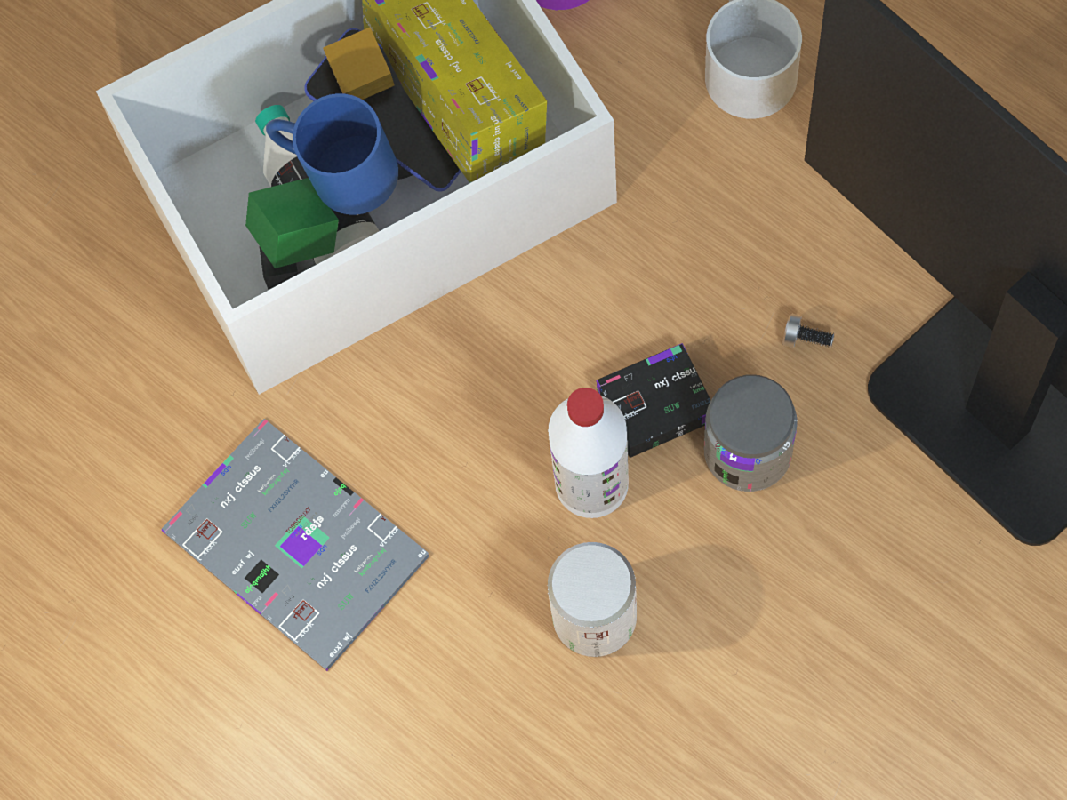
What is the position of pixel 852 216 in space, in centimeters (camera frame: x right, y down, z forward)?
(29.7, -17.1, 221.1)

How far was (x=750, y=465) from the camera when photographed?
6.720ft

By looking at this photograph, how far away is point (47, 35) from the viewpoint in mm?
2321

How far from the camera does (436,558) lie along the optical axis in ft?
6.942

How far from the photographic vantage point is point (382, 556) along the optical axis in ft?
6.920

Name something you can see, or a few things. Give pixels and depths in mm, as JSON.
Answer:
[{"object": "book", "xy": [295, 544], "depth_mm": 2117}, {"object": "block", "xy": [359, 65], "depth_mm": 2106}]

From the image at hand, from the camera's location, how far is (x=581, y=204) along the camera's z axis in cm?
218.8

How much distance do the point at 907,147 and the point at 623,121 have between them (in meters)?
0.420

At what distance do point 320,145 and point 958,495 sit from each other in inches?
25.53

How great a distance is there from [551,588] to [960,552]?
0.378m

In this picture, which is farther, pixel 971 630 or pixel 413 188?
pixel 413 188

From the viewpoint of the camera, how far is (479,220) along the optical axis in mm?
2104

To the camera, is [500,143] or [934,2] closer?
[500,143]

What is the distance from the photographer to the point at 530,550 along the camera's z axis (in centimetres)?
211.4

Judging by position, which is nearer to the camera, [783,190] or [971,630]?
[971,630]

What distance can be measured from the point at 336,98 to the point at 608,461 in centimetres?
39.6

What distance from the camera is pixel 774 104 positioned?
2235 mm

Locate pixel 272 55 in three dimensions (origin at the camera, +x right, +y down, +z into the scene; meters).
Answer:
(-0.241, -0.318, 2.186)
